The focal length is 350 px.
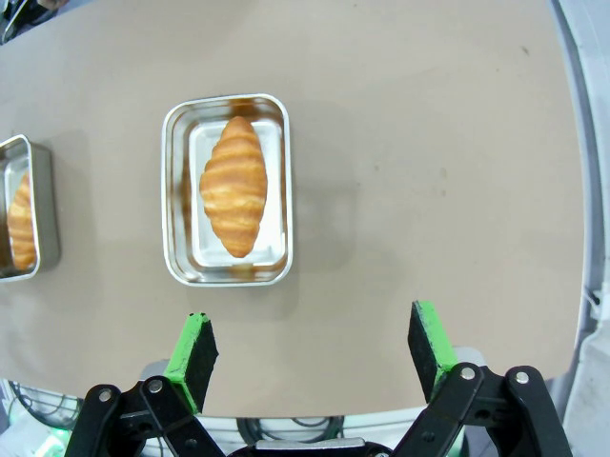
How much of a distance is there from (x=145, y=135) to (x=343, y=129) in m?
0.230

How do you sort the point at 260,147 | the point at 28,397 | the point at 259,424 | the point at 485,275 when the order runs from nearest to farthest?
the point at 260,147 < the point at 485,275 < the point at 259,424 < the point at 28,397

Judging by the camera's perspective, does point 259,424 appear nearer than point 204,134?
No

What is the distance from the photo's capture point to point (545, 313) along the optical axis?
0.375 meters

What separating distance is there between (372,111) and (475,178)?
0.467 feet

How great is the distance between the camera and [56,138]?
365mm

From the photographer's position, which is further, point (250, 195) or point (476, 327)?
point (476, 327)

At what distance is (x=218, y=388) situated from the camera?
38.7cm

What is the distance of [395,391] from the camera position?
15.14 inches

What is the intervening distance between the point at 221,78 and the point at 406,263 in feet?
0.974

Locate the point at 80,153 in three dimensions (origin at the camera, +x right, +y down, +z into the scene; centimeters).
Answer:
(-28.7, -10.4, 36.7)

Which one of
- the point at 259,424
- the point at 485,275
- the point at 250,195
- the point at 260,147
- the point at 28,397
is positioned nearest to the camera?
the point at 250,195

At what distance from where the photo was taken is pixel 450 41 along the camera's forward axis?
0.354 m

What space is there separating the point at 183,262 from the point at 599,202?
63.1cm

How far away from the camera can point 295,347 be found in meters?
0.381

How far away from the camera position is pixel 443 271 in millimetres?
373

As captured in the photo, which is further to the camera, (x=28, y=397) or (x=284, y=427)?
(x=28, y=397)

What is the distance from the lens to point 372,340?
38.0 cm

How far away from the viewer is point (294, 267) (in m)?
0.375

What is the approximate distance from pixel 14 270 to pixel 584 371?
1207 mm

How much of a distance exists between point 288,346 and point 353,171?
209 millimetres

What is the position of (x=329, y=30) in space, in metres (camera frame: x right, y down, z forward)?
(0.028, -0.239, 0.355)

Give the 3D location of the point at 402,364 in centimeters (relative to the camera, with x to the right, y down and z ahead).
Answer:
(11.6, 15.4, 38.2)
